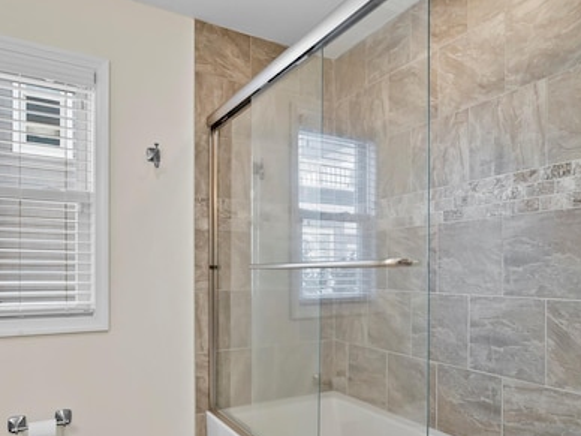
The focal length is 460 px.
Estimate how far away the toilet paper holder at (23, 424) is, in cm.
183.1
